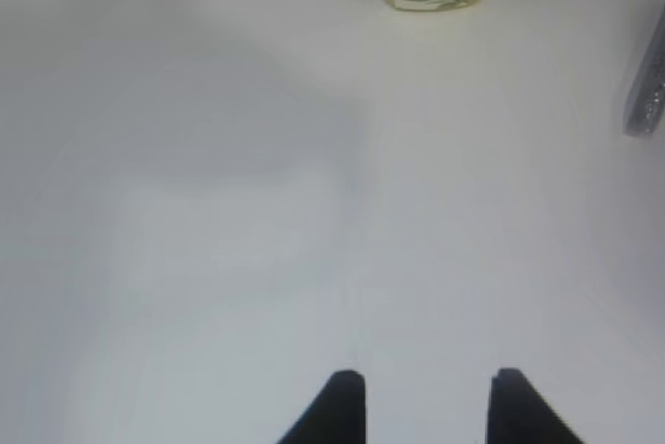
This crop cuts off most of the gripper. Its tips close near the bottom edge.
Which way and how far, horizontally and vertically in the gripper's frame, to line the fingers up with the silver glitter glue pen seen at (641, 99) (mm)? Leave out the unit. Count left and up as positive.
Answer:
[-112, 28]
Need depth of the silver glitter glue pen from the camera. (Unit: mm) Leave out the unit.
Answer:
329
